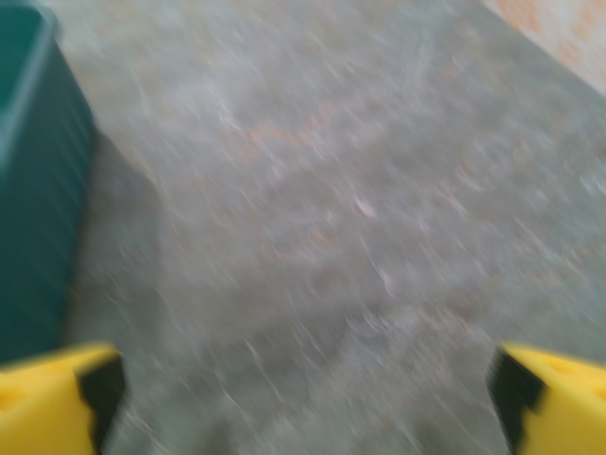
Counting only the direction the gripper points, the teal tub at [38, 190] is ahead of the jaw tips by 2.6 inches.
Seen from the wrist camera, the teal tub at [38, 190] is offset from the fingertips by 4.2 inches to the left.
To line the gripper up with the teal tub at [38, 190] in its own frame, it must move 0.8 inches up.
